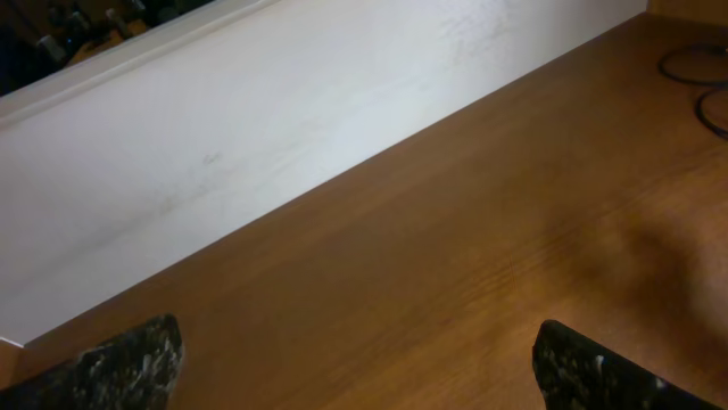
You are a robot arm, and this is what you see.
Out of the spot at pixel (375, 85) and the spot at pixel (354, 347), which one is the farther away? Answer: the spot at pixel (375, 85)
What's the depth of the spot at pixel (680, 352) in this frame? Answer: 42.1cm
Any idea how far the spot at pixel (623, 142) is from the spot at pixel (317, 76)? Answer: 57.0cm
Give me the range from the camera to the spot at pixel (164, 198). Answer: 68.8cm
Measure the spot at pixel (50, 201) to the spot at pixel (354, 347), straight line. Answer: 55.6cm
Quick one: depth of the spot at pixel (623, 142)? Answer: 66.2cm
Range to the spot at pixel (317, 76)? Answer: 68.3cm
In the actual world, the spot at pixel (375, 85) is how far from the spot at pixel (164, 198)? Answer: 46.2cm
